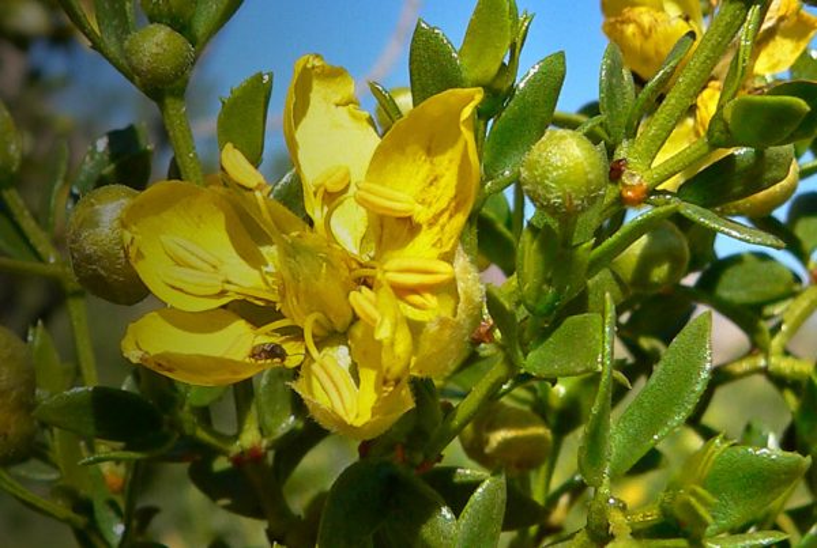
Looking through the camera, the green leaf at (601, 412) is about 9.3cm away.
